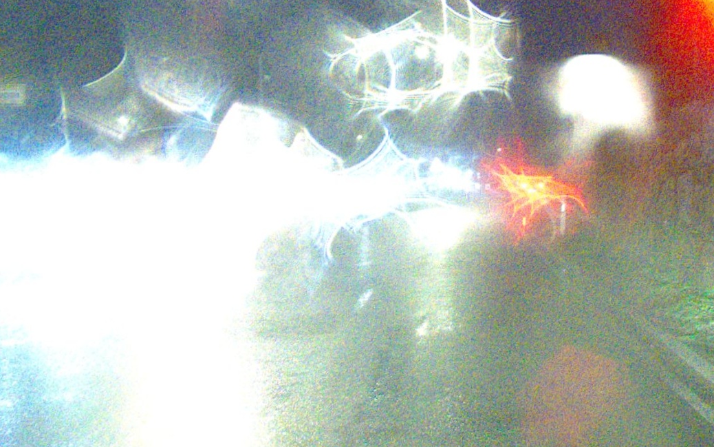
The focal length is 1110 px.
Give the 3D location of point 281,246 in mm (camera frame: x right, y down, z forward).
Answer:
(-1744, 506, 26587)

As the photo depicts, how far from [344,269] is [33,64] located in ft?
20.4

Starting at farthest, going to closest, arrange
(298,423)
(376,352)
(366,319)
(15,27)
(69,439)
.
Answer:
(15,27)
(366,319)
(376,352)
(298,423)
(69,439)

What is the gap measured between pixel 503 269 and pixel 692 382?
11.0 metres

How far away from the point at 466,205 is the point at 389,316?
58.1 m

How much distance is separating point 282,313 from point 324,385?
453cm

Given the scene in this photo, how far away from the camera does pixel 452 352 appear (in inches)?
398

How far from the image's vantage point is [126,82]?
64.6 feet

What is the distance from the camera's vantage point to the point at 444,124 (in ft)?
231

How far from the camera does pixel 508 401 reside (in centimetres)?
780

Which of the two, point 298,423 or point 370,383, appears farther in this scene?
point 370,383

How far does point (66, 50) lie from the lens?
19712 millimetres

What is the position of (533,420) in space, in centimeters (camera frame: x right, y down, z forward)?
(115, 123, 721)

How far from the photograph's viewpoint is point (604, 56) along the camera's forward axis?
2384 cm

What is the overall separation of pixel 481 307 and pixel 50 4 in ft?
32.6

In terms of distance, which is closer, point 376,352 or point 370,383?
point 370,383

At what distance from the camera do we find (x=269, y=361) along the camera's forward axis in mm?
9529

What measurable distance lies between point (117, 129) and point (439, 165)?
5158cm

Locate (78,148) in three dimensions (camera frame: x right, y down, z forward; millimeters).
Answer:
(-4751, -1237, 19719)

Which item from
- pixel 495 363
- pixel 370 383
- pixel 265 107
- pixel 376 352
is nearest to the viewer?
pixel 370 383

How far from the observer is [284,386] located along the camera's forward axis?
8490mm

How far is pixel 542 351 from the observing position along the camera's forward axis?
10.1 m

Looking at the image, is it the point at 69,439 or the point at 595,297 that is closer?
the point at 69,439
